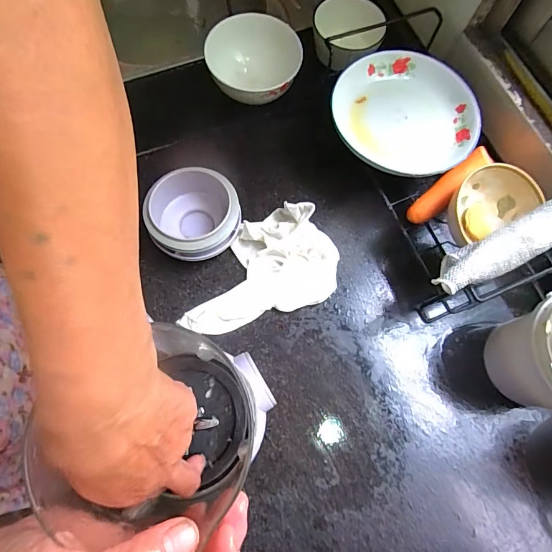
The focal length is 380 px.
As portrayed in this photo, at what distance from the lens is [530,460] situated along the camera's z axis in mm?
443

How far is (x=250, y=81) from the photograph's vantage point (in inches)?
23.13

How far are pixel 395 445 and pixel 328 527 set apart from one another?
0.384ft

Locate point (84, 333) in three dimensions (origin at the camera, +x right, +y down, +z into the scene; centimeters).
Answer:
(-8.0, 2.4, 15.9)

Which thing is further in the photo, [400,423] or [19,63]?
[400,423]

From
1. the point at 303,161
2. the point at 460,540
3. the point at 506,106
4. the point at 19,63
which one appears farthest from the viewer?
the point at 303,161

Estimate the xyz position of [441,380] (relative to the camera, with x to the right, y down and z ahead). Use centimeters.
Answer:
(20.3, 12.9, 46.8)

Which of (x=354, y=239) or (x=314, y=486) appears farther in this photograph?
(x=354, y=239)

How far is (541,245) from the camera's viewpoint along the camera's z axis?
0.39m

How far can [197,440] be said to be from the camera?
1.062ft

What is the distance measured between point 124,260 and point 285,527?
0.38m

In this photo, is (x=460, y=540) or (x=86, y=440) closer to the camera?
(x=86, y=440)

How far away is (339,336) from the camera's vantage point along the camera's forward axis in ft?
1.57

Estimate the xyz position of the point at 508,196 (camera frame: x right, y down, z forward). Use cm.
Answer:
(27.6, -9.4, 45.3)

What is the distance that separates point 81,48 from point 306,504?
453 millimetres

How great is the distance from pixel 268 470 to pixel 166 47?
2.704 ft

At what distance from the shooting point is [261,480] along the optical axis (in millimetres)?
428

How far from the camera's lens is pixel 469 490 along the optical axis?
432mm

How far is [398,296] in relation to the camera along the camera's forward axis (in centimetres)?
50.1

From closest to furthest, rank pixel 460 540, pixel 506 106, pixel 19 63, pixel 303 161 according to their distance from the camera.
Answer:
pixel 19 63 → pixel 460 540 → pixel 506 106 → pixel 303 161

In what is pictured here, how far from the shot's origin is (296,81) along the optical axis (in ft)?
1.80

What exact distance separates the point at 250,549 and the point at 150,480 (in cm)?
25.1

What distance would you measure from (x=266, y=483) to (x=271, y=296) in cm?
21.3
